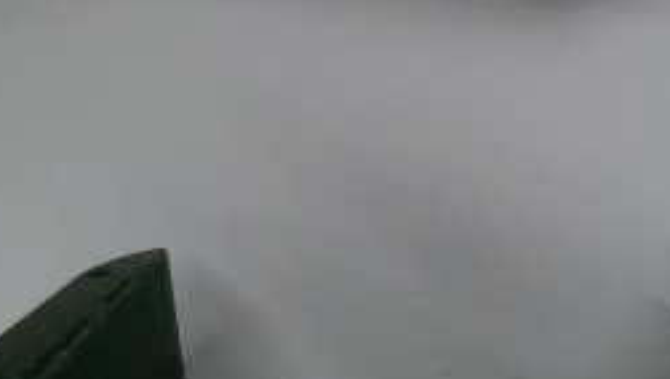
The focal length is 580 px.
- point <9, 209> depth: 139 mm.
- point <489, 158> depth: 133 mm.
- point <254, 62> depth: 152 mm.
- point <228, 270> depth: 127 mm.
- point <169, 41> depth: 158 mm.
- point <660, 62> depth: 140 mm.
